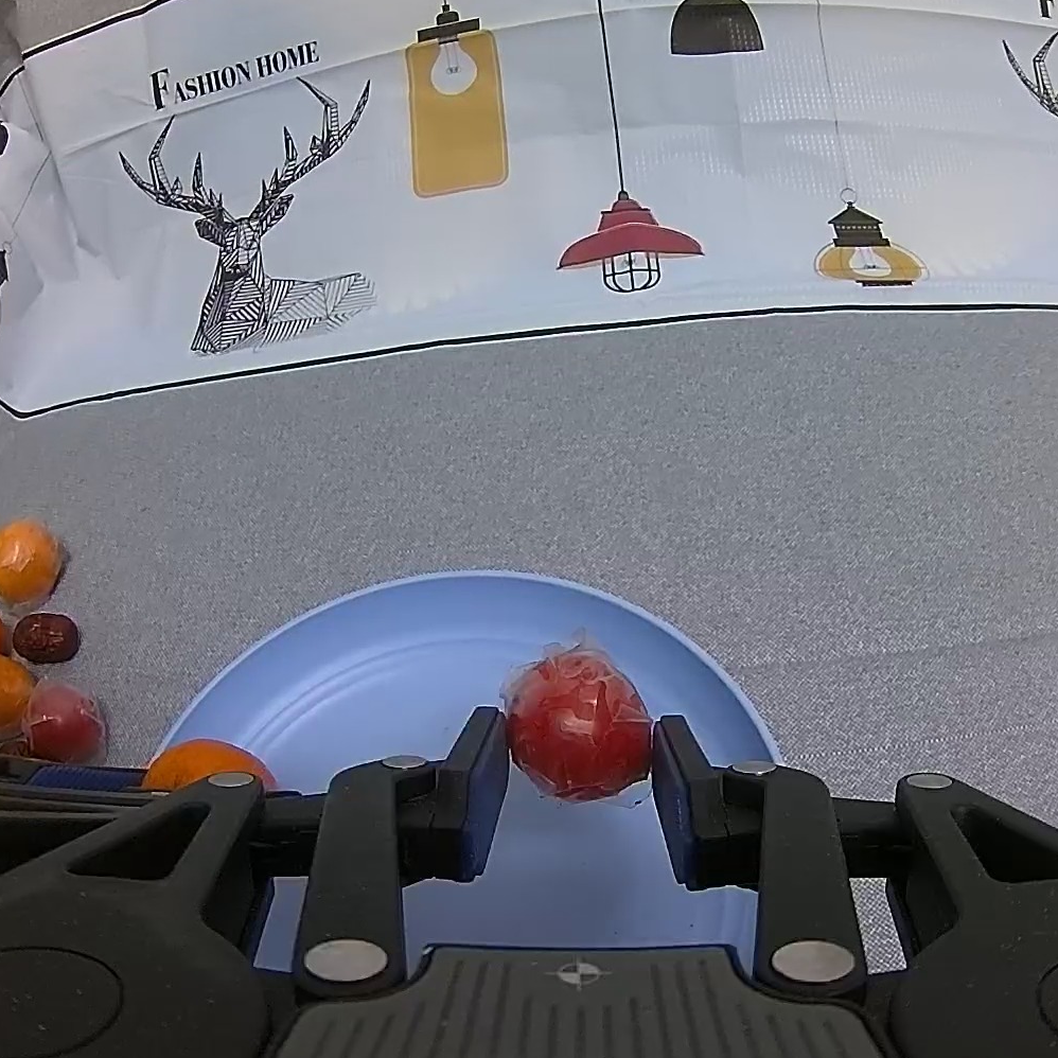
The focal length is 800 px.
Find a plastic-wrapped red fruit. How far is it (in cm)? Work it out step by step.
Location: (579, 726)
Endpoints: (540, 661), (612, 795)
Apparent size = √((612 - 540)² + (795 - 661)²) = 152 px
True size ≈ 2.9 cm
Depth = focal length × true size / apparent size = 800 × 2.9 / 152 = 15.3 cm
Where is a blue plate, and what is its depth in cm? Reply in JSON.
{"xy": [378, 674], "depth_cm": 26.1}
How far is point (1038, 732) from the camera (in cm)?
22.4
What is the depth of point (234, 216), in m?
0.475
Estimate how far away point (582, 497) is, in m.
0.322
